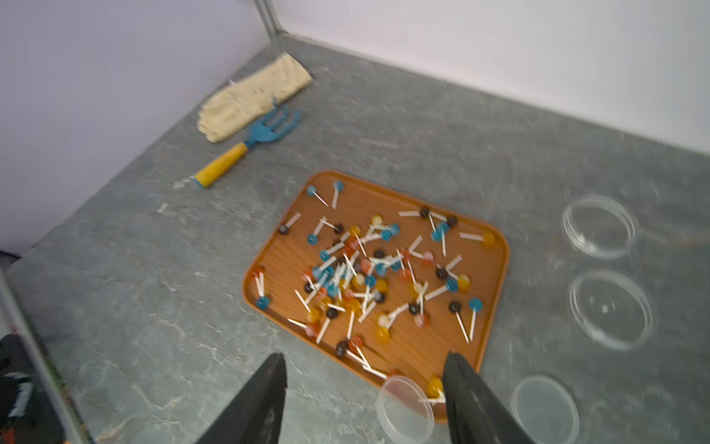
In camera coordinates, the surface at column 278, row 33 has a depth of 73.4 centimetres.
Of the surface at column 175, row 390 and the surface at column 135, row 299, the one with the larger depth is the surface at column 135, row 299.
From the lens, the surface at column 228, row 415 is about 6.8 centimetres away.
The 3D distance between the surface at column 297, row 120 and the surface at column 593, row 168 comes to 48.9 centimetres.
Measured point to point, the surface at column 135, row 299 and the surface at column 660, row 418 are 63.1 centimetres apart.
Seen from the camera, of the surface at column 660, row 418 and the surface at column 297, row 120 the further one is the surface at column 297, row 120.
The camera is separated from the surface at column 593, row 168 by 38.6 centimetres.
